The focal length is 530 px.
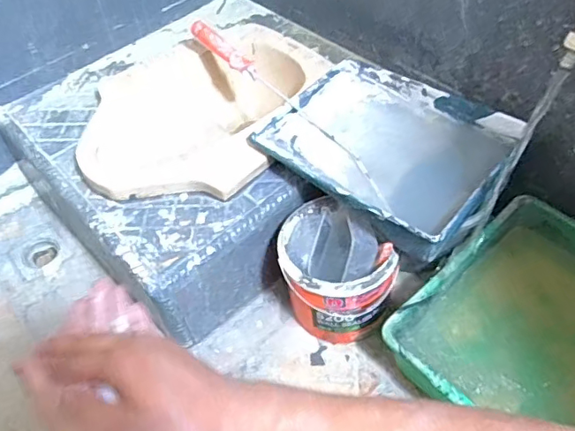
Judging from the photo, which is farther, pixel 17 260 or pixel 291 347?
pixel 17 260

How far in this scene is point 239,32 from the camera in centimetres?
112.4

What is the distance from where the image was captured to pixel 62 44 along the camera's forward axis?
3.638 feet

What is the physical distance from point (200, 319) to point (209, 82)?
0.51m

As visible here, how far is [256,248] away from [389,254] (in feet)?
0.75

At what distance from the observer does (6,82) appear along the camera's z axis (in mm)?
1068

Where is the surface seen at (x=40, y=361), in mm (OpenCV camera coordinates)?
(-194, 115, 419)

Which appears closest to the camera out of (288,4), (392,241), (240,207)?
(392,241)

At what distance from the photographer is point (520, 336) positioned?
0.87 metres

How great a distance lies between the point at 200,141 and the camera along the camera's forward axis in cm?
105.5

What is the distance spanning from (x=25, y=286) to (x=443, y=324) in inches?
31.17

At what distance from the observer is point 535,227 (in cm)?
92.7

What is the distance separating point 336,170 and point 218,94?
0.41 m

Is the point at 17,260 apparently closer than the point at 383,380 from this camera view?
No

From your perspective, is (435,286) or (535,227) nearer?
(435,286)

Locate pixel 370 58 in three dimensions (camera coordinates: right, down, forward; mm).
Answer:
(168, -318, 1084)

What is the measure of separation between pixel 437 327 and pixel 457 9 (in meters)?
0.52

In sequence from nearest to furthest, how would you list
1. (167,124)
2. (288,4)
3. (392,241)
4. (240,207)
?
1. (392,241)
2. (240,207)
3. (167,124)
4. (288,4)

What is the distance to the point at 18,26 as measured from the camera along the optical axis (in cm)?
103.2

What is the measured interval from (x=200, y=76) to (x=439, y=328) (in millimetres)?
686

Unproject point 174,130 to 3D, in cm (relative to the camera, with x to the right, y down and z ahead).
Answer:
(-22.2, -16.7, 104.9)

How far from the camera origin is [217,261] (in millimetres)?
851

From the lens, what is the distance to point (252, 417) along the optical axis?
0.36m
